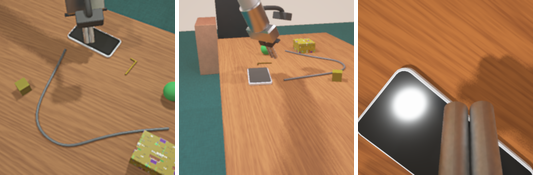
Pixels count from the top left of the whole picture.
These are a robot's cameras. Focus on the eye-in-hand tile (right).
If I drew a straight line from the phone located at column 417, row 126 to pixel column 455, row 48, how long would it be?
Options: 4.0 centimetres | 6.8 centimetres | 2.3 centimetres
6.8 centimetres
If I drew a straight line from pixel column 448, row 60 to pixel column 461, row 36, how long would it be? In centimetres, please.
2.1 centimetres
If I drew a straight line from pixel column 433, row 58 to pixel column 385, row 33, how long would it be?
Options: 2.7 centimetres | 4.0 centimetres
4.0 centimetres
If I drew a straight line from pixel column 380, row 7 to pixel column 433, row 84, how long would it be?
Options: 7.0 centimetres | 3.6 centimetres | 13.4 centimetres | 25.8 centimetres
7.0 centimetres
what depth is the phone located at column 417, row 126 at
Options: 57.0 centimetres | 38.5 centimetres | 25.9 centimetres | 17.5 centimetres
17.5 centimetres
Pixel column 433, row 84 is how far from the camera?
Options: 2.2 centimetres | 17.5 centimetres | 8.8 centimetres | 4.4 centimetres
17.5 centimetres
